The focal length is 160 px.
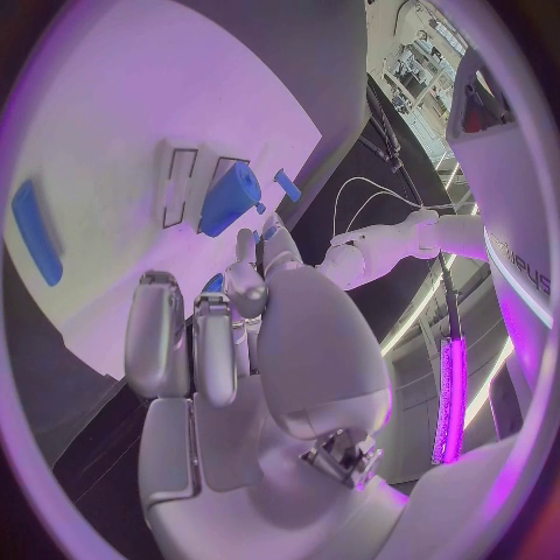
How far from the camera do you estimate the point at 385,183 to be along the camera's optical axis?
543 mm

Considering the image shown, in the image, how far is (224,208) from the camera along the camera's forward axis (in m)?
0.12

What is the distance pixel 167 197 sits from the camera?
0.299 ft

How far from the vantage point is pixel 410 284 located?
81.4 cm

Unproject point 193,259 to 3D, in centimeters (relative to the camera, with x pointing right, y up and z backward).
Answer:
(-11.4, 2.2, -20.3)

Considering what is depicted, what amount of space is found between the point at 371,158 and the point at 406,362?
312.6 centimetres

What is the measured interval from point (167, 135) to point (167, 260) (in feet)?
0.38

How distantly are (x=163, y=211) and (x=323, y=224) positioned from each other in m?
0.74

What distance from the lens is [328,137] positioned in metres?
0.28

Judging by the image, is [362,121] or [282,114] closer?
[282,114]

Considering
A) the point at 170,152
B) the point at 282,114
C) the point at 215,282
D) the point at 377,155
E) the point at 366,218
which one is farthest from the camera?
the point at 366,218

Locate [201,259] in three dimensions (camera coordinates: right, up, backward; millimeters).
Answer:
(-111, 24, -223)

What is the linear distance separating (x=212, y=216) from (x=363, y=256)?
12.80 inches

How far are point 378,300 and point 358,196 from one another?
1.901 ft

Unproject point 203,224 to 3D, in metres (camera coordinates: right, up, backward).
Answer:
(-0.066, 0.041, -0.135)

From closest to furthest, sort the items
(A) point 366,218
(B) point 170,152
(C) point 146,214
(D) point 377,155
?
(B) point 170,152 < (C) point 146,214 < (D) point 377,155 < (A) point 366,218

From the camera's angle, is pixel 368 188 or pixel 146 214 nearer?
pixel 146 214

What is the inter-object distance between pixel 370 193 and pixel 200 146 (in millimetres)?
730

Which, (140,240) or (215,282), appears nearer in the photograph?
(140,240)

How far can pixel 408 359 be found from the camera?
7.080 ft

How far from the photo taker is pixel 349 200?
63.8cm

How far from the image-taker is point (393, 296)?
33.80 inches

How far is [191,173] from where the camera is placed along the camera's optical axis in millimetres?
94
